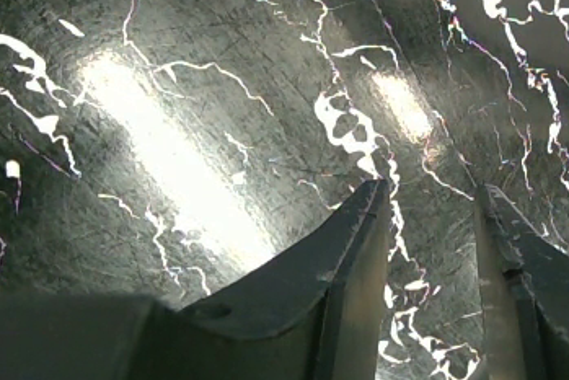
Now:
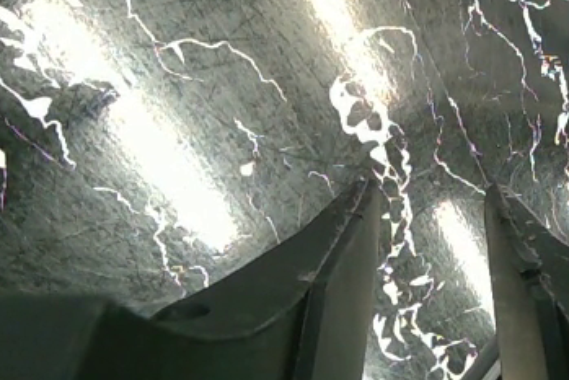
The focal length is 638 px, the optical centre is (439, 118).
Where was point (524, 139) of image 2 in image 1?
[514, 148]
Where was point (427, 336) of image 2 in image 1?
[426, 340]
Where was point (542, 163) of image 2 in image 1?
[535, 172]
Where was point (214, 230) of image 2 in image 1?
[210, 234]
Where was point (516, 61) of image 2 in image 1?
[500, 74]
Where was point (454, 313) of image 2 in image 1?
[452, 318]
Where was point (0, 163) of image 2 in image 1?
[15, 173]
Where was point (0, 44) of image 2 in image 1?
[14, 70]
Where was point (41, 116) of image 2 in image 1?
[50, 132]
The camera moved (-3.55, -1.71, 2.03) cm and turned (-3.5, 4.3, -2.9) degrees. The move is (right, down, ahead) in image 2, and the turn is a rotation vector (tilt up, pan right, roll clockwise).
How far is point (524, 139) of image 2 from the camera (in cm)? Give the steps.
Same point in image 1: (514, 148)
Lens distortion: small
Corrected for the turn = (514, 148) rotated by (3.5, -4.3, 2.9) degrees = (465, 111)
Parallax in x = 465 - 524 = -59 px
Pixels from centre = 465 - 439 = 26 px
Depth = (focal length * move right - pixels from centre * move ahead) / parallax = (638 * (-3.55) - 26 * 2.03) / (-59) = (-2264.9 - 52.78) / (-59) = -2317.68 / (-59) = 39.3 cm
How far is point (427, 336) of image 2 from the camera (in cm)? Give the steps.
Same point in image 1: (426, 340)
Lens distortion: small
Corrected for the turn = (426, 340) rotated by (3.5, -4.3, 2.9) degrees = (369, 296)
Parallax in x = 369 - 427 = -58 px
Pixels from centre = 369 - 439 = -70 px
Depth = (focal length * move right - pixels from centre * move ahead) / parallax = (638 * (-3.55) - (-70) * 2.03) / (-58) = (-2264.9 - (-142.1)) / (-58) = -2122.8 / (-58) = 36.6 cm
